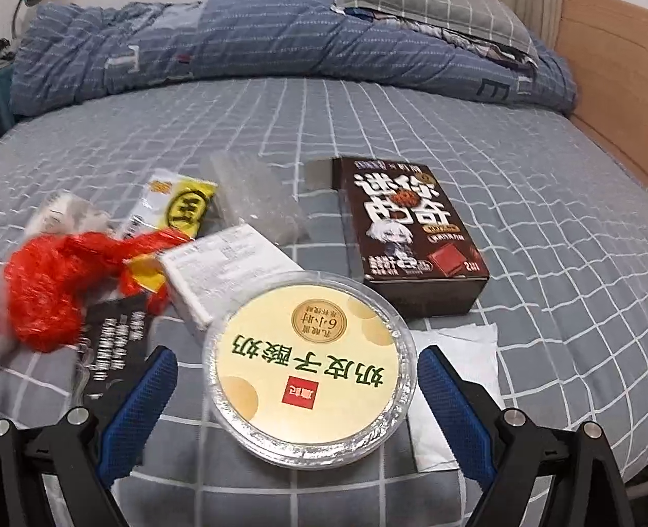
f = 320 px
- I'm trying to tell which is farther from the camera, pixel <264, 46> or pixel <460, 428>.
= pixel <264, 46>
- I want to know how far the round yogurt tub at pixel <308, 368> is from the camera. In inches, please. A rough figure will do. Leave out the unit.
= 5
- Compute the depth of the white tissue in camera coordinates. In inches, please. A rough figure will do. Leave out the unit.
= 7
